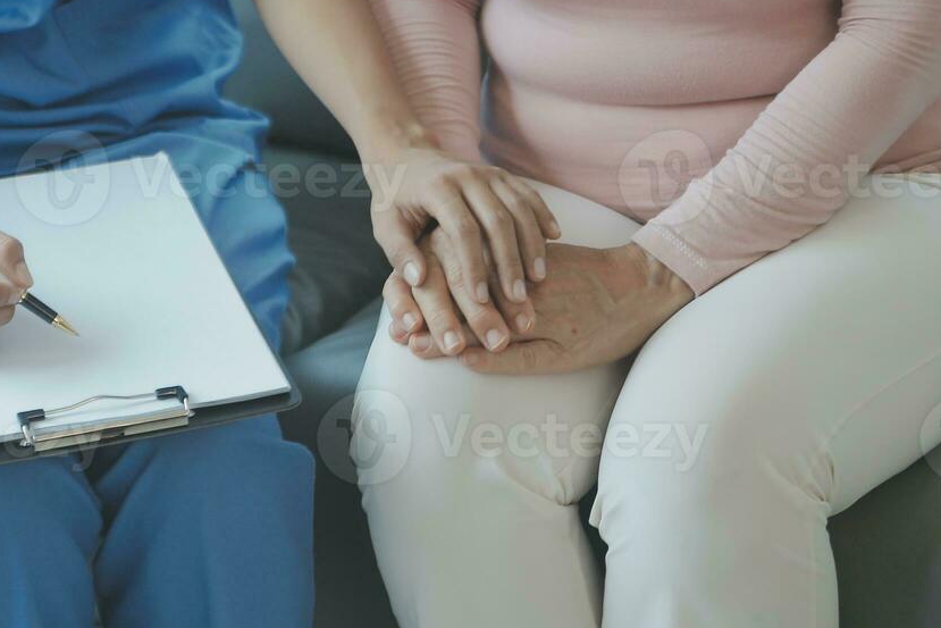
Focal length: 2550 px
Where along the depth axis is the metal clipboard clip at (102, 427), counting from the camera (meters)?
roughly 1.36 m
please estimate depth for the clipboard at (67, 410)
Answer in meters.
roughly 1.37 m
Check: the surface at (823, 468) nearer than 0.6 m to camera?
no
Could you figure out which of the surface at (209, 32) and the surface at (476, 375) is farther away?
the surface at (209, 32)
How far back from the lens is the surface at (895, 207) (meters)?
roughly 1.53 m
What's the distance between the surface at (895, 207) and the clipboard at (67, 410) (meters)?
roughly 0.51 m
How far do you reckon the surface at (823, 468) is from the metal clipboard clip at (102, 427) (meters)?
roughly 0.40 m
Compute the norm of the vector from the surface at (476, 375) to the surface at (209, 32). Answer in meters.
roughly 0.38 m
